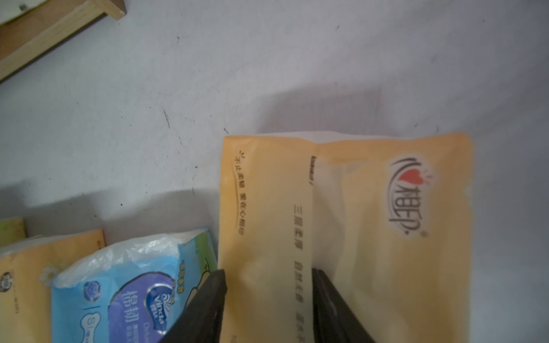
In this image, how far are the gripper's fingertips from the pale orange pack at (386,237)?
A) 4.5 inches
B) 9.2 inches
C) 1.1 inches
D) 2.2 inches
D

